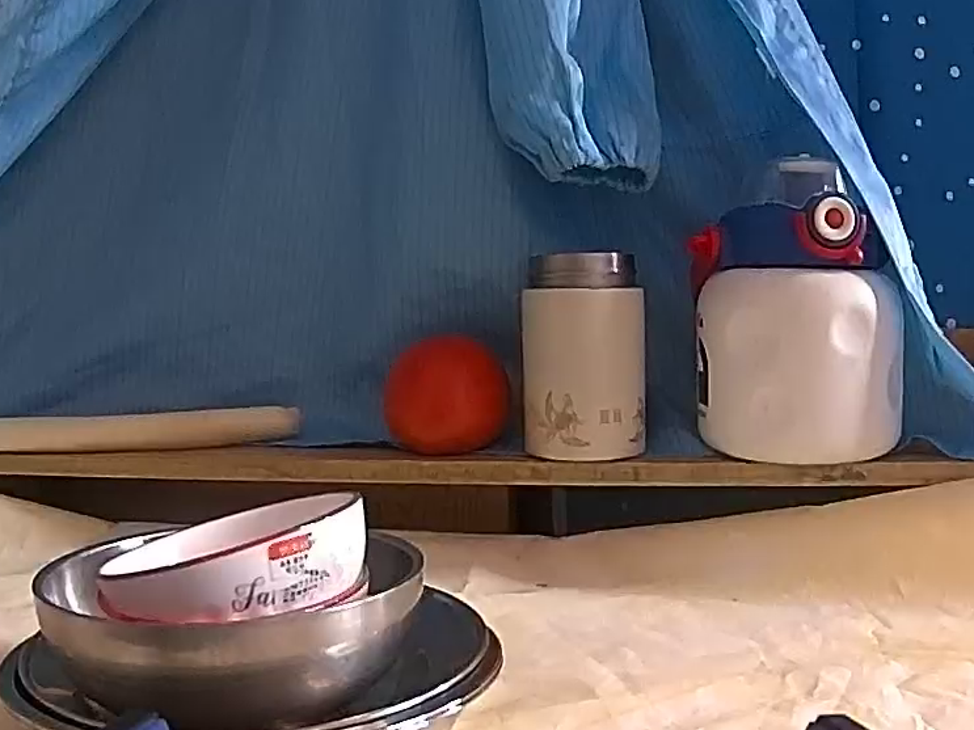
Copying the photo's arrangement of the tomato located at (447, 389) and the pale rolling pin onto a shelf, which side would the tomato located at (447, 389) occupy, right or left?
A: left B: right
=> B
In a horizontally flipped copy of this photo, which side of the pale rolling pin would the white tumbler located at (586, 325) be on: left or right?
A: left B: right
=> A
